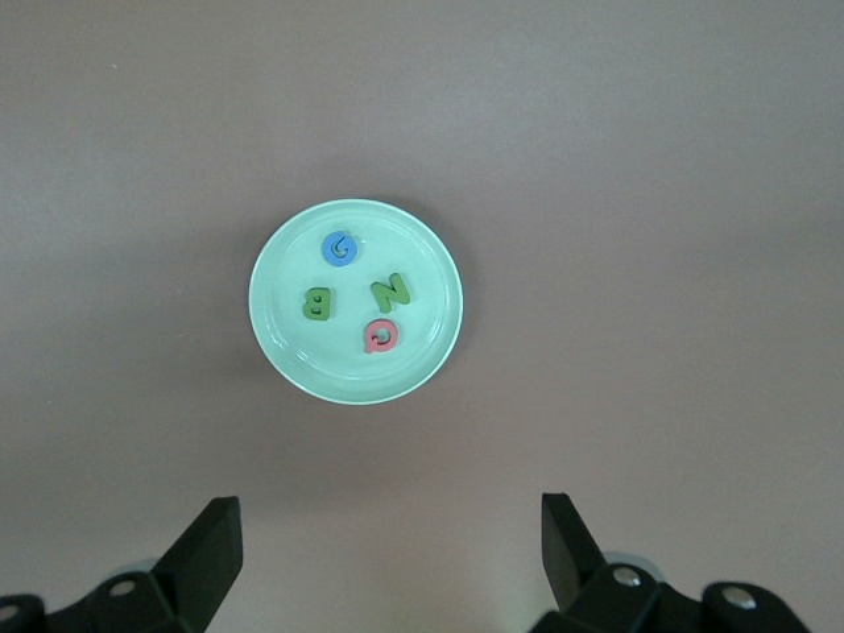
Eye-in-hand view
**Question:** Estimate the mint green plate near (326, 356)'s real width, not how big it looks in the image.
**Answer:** 196 millimeters

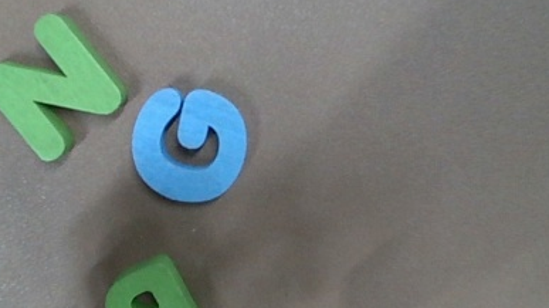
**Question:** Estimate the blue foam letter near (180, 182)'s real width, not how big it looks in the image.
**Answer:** 31 millimeters

